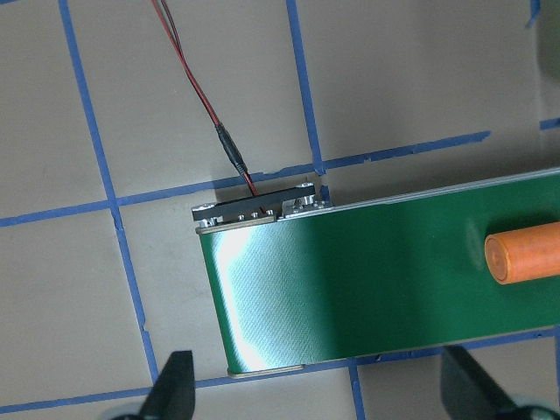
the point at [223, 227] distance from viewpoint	39.1 cm
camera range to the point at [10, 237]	48.1 cm
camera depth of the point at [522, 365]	47.9 cm
